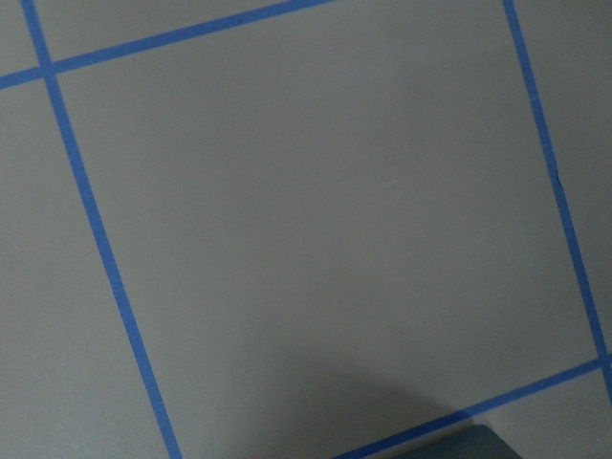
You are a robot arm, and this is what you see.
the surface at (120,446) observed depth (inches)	14.9
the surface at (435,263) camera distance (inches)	15.8
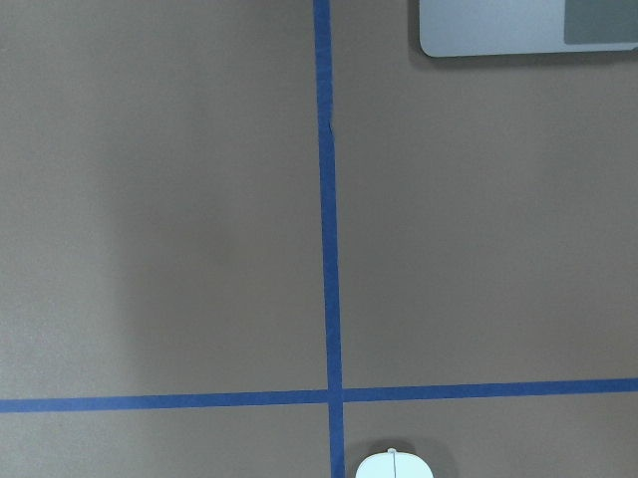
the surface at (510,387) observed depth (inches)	12.5
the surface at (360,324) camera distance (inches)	12.3
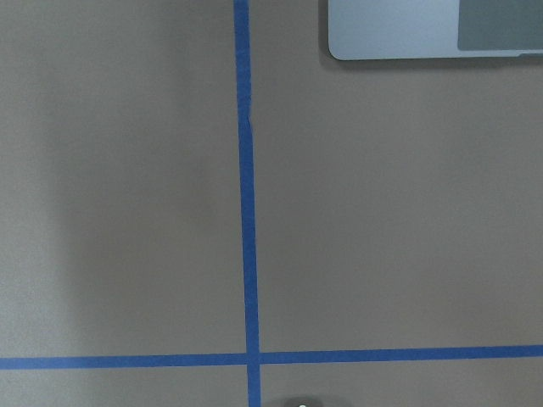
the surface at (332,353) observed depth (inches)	12.1
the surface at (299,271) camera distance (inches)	11.6
